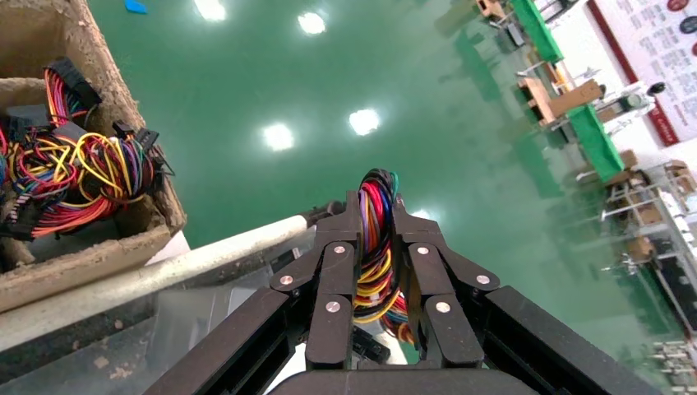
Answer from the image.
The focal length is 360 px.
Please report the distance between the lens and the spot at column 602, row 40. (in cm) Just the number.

477.5

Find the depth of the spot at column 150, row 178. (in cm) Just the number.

29.4

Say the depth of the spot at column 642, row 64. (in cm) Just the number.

467.2

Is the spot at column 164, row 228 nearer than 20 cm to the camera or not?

No

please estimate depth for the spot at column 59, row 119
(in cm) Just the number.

28.4

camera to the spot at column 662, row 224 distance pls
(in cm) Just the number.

418.3

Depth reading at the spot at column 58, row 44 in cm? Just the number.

35.2

